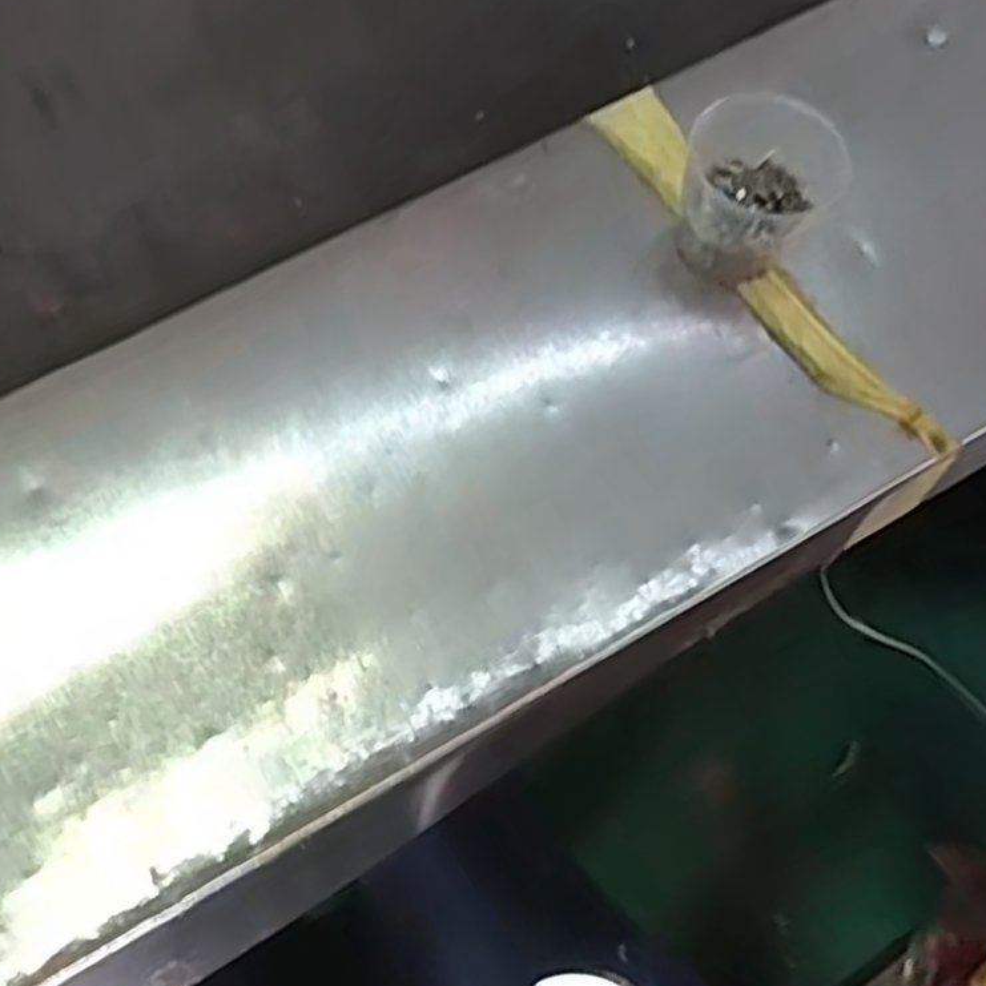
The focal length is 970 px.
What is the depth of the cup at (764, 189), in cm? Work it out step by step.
Edge pixels: (734, 94), (734, 287)
True span ≈ 8.5 cm
Span in pixels = 287 - 94 = 193 px
Distance from the camera = focal length · true span / span in pixels = 970 · 8.5 / 193 = 42.7 cm
